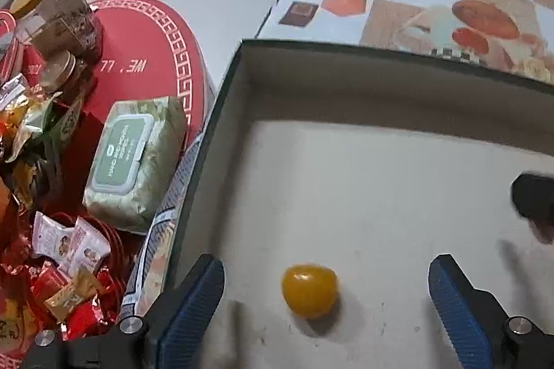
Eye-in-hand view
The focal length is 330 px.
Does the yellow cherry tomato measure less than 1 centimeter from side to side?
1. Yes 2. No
2
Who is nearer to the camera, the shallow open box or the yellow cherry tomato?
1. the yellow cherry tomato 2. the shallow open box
1
